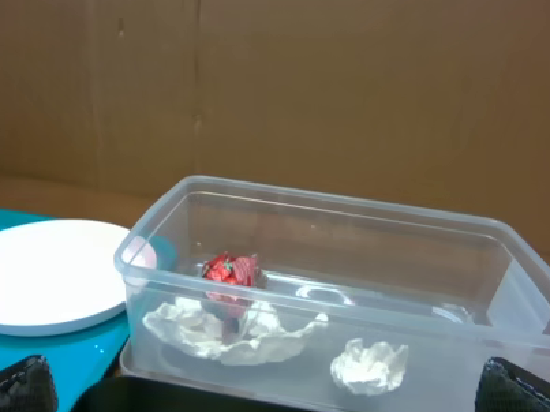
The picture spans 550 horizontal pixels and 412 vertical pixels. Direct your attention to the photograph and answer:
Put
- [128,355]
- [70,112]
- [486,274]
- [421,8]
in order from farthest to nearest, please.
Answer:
1. [70,112]
2. [421,8]
3. [486,274]
4. [128,355]

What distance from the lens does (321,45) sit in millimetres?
546

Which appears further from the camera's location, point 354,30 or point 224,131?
point 224,131

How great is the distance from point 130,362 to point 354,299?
22.8 cm

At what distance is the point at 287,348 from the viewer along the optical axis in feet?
0.974

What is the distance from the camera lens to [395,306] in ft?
1.480

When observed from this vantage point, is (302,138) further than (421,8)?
Yes

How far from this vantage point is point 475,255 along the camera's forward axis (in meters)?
0.429

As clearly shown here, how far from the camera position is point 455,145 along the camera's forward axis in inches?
22.59

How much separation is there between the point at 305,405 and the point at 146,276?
5.71 inches

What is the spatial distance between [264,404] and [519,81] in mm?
484

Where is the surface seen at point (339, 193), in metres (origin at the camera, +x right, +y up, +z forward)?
(0.089, 0.018, 0.619)

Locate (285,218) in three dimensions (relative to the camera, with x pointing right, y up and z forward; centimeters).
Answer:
(1.1, -1.3, 44.6)

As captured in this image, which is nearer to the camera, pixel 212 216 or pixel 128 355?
pixel 128 355

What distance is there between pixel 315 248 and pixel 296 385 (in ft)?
0.564

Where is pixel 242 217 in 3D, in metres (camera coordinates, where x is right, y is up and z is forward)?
(-0.033, -0.012, 0.450)

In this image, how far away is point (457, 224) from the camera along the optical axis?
0.424 metres

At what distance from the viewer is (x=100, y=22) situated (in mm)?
564

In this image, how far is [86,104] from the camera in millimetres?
611

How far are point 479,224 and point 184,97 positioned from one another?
1.285ft

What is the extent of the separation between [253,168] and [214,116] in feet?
0.286

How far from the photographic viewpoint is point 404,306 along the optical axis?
1.486 ft

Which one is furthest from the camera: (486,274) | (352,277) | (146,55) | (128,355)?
(146,55)
